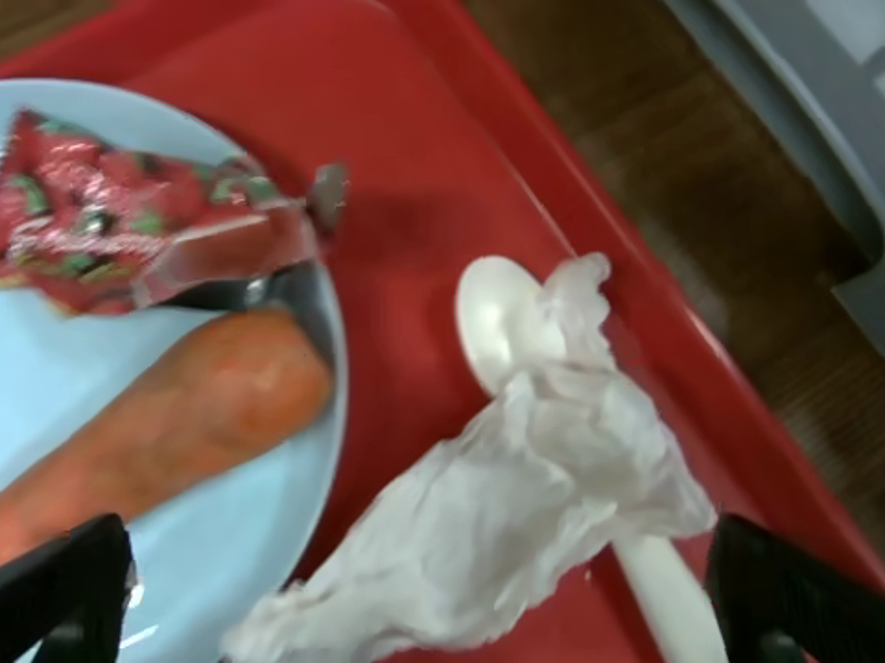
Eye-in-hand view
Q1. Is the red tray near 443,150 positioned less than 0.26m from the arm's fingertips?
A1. Yes.

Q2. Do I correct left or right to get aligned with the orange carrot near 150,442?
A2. Left.

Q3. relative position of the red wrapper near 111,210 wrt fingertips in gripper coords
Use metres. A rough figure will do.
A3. 0.09m to the left, then 0.03m up, then 0.10m forward.

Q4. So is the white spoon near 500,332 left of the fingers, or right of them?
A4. Right.

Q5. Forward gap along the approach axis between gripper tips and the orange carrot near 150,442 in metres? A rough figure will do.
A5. Around 0.04m.

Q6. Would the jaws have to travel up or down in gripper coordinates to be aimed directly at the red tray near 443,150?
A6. Up.

